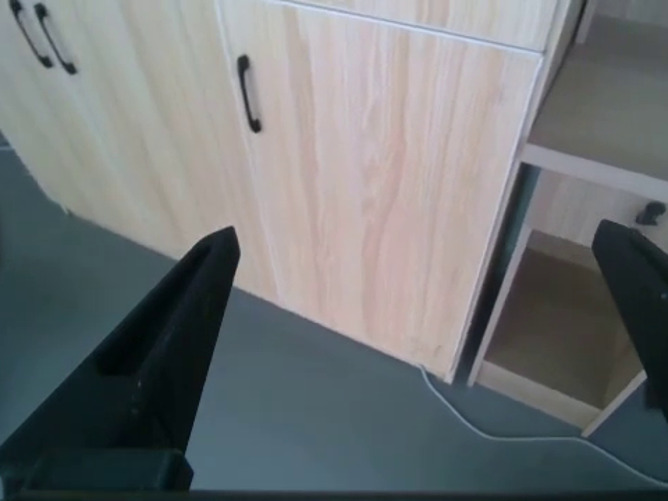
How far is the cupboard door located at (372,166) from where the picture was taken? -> 0.691m
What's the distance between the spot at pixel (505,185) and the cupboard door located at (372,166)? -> 0.197m
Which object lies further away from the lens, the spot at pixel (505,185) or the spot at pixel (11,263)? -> the spot at pixel (11,263)
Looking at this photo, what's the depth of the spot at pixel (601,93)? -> 0.620m
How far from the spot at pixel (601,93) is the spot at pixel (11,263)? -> 1.444m
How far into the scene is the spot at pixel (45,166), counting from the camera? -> 1.219m
